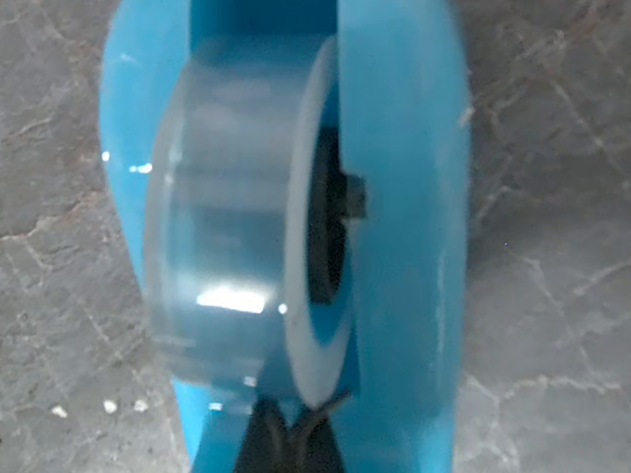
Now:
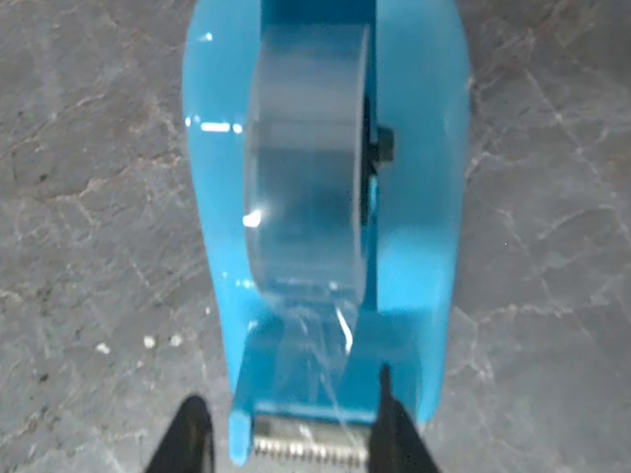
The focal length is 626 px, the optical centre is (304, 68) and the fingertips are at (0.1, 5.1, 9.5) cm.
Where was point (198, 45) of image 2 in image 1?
[115, 68]
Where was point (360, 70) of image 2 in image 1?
[310, 95]
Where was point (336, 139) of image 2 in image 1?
[272, 191]
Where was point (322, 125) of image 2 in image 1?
[257, 171]
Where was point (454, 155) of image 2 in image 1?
[449, 200]
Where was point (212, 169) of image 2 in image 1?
[137, 221]
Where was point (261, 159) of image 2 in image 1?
[179, 216]
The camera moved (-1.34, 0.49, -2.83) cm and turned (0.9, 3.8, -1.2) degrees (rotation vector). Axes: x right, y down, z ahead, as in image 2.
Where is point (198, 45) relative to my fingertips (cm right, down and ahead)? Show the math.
Same point in image 1: (115, 68)
Lens distortion: small
With the camera's turn undone = (115, 68) rotated by (-0.9, -3.8, 1.2) degrees = (69, 73)
Shift in x = 69 - 198 = -129 px
Pixels from centre = 69 - 304 = -235 px
Depth = (focal length × move right - pixels from centre × move ahead) / shift = (626 × (-1.34) - (-235) × (-2.83)) / (-129) = (-838.84 - 665.05) / (-129) = -1503.89 / (-129) = 11.7 cm
Right of the camera = (x - centre x) × depth / focal length = (198 - 304) × 11.7 / 626 = -2.0 cm
Down from the camera = (y - centre y) × depth / focal length = (45 - 68) × 11.7 / 626 = -0.4 cm
From the fingertips = (right, down, depth) - fingertips = (-2.0, -0.4, 11.7) - (0.1, 5.1, 9.5) = (-2.1, -5.5, 2.2) cm
Between the fingers? no
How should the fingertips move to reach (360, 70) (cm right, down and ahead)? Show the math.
Same point in image 1: (310, 95)
Lens distortion: small
With the camera's turn undone = (310, 95) rotated by (-0.9, -3.8, 1.2) degrees = (268, 105)
Shift in x = 268 - 360 = -92 px
Pixels from centre = 268 - 304 = -36 px
Depth = (focal length × move right - pixels from centre × move ahead) / shift = (626 × (-1.34) - (-36) × (-2.83)) / (-92) = (-838.84 - 101.88) / (-92) = -940.72 / (-92) = 10.2 cm
Right of the camera = (x - centre x) × depth / focal length = (360 - 304) × 10.2 / 626 = 0.9 cm
Down from the camera = (y - centre y) × depth / focal length = (70 - 68) × 10.2 / 626 = 0.0 cm
From the fingertips = (right, down, depth) - fingertips = (0.9, 0.0, 10.2) - (0.1, 5.1, 9.5) = (0.8, -5.1, 0.7) cm
Between the fingers? no
